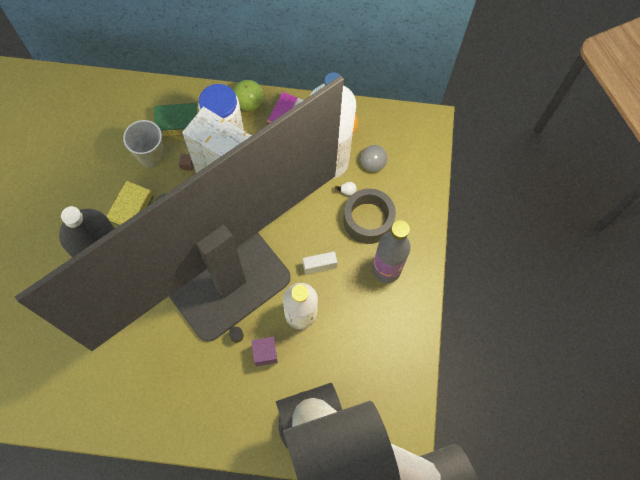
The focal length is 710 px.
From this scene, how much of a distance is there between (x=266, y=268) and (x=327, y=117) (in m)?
0.419

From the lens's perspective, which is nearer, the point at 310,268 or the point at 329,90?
the point at 329,90

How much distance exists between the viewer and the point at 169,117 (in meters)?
1.507

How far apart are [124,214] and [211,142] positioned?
10.32 inches

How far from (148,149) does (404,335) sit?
0.667 m

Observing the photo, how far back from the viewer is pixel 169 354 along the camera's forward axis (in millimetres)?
1364

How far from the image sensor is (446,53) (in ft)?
5.533

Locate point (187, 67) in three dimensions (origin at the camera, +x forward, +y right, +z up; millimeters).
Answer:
(1876, -352, 459)

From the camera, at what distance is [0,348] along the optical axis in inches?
53.66

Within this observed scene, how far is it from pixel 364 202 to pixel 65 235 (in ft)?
1.973

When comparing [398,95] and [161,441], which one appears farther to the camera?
[398,95]

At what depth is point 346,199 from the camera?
4.861ft

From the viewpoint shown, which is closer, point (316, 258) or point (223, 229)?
point (223, 229)

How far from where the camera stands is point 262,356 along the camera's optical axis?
4.341 feet

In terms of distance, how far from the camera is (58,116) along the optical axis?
153.8 centimetres

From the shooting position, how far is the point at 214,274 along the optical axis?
124.4cm

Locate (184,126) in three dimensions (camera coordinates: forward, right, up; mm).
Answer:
(1500, -288, 241)
